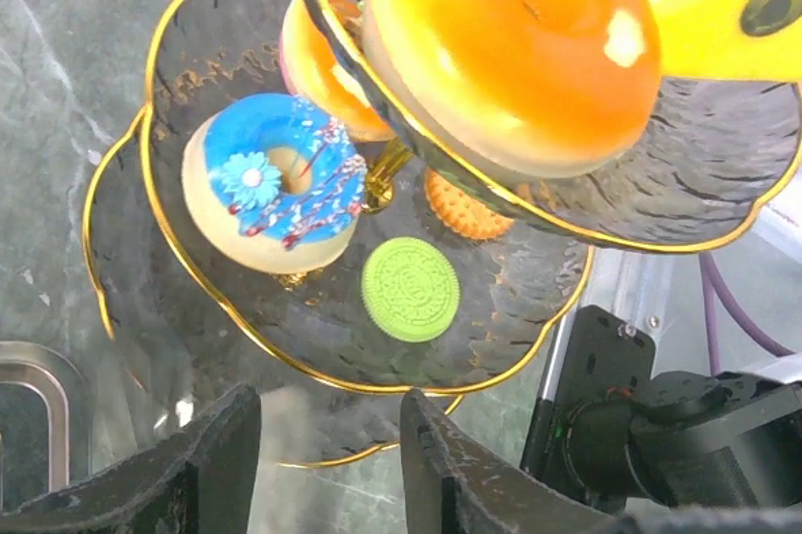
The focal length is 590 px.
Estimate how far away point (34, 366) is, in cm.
29.1
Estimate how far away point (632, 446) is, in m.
0.339
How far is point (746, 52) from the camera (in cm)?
14.7
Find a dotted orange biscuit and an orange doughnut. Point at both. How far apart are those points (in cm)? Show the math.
Dotted orange biscuit: at (468, 218), depth ≈ 26.5 cm
Orange doughnut: at (525, 75), depth ≈ 11.0 cm
Gap across the image ≈ 2.0 cm
Depth gap = 26.5 − 11.0 = 15.5 cm
Straight-line distance = √(gap across the image² + depth gap²) = √(2.0² + 15.5²) = 15.6 cm
